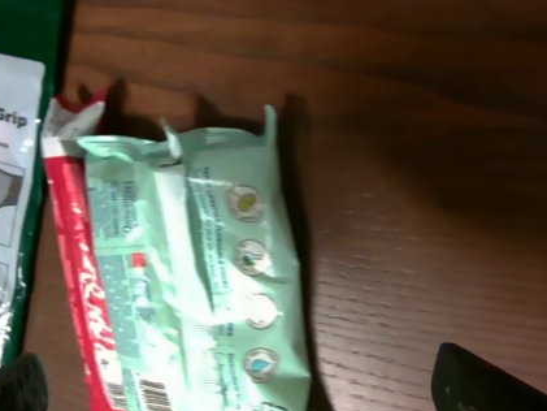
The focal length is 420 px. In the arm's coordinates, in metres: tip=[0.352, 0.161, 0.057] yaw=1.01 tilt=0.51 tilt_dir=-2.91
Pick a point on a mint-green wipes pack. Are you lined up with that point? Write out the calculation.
Mint-green wipes pack: pixel (224, 299)
Going straight down, the gripper lands at: (289, 325)
Offset right in the picture ≈ -0.021 m
Offset up in the picture ≈ 0.008 m
Picture right, in the arm's axes = (cos(yaw), sin(yaw)) = (cos(1.01), sin(1.01)) = (0.532, 0.847)
Picture up, in the arm's axes = (-sin(yaw), cos(yaw)) = (-0.847, 0.532)
Move = offset right × picture right + offset up × picture up = -0.021 × (0.532, 0.847) + 0.008 × (-0.847, 0.532) = (-0.018, -0.014) m
Target = tip + move = (0.352, 0.161) + (-0.018, -0.014) = (0.334, 0.147) m
Distance to move = √((-0.018)² + (-0.014)²) = 0.023 m
Lined up (within 0.02 m)? 0.023 ≥ 0.02, so no
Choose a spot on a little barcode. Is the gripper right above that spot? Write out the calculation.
Little barcode: pixel (155, 399)
Going straight down, the gripper lands at: (289, 325)
Offset right in the picture ≈ -0.051 m
Offset up in the picture ≈ -0.035 m
Picture right, in the arm's axes = (cos(yaw), sin(yaw)) = (cos(1.01), sin(1.01)) = (0.532, 0.847)
Picture up, in the arm's axes = (-sin(yaw), cos(yaw)) = (-0.847, 0.532)
Move = offset right × picture right + offset up × picture up = -0.051 × (0.532, 0.847) + (-0.035) × (-0.847, 0.532) = (0.003, -0.062) m
Target = tip + move = (0.352, 0.161) + (0.003, -0.062) = (0.355, 0.099) m
Distance to move = √(0.003² + (-0.062)²) = 0.062 m
Lined up (within 0.02 m)? 0.062 ≥ 0.02, so no
